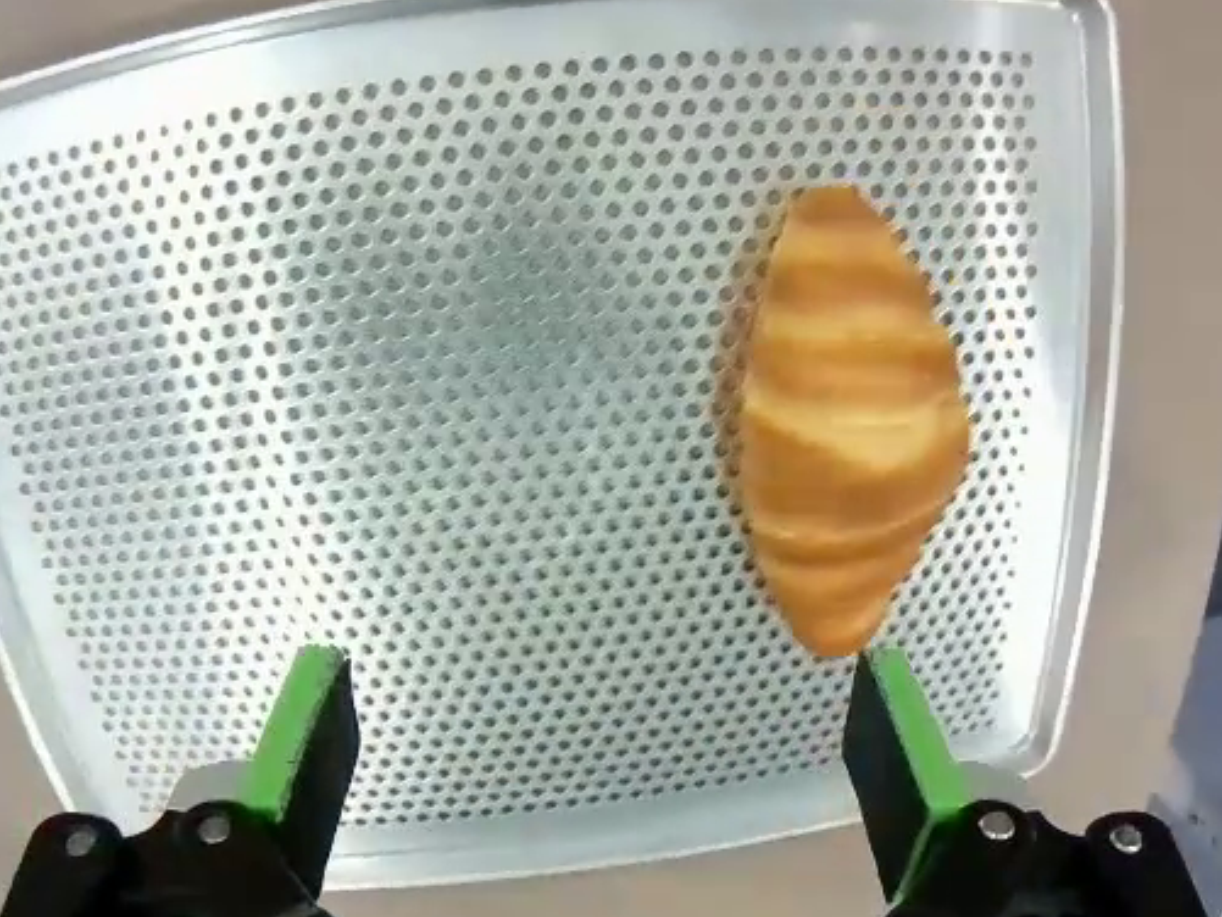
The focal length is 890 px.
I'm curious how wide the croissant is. 6.9 centimeters
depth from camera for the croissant 22.5 centimeters
